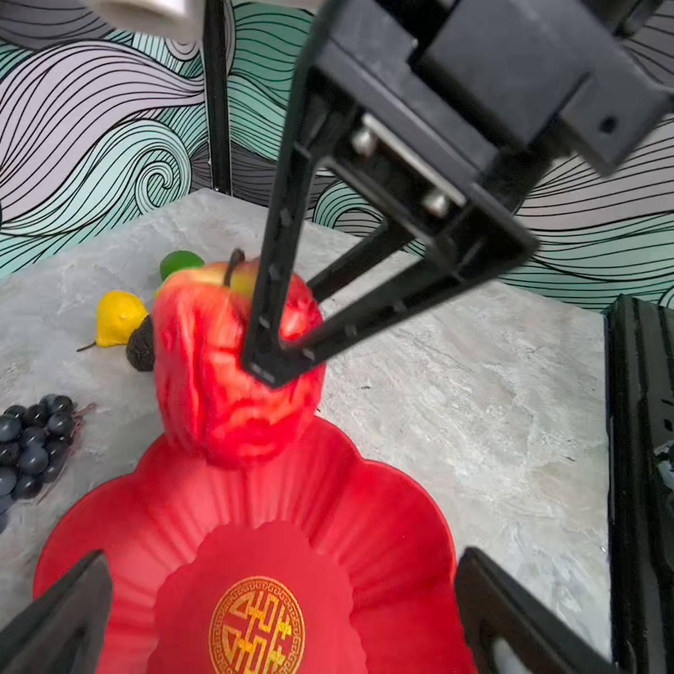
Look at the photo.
In image pixels, stepping by dx = x of the yellow pear near [115, 318] minus x of the gold emblem near [255, 624] moves you which way, left or right?

left

If the yellow pear near [115, 318] and the gold emblem near [255, 624] are sorted by x with reverse=False, which ends up last, the yellow pear near [115, 318] or the gold emblem near [255, 624]?

the gold emblem

Sorting items by how far they are from the camera, closest first, does the gold emblem near [255, 624] come after the yellow pear near [115, 318]?

no

A caption banner slides in from one edge of the photo. From which edge, top or bottom, must it come to cover the gold emblem near [255, 624] before the yellow pear near [115, 318]?

bottom

Suppose the lens is sharp at the distance of the yellow pear near [115, 318]. Is the gold emblem near [255, 624] blurry from being in front of the focus or behind the focus?

in front of the focus

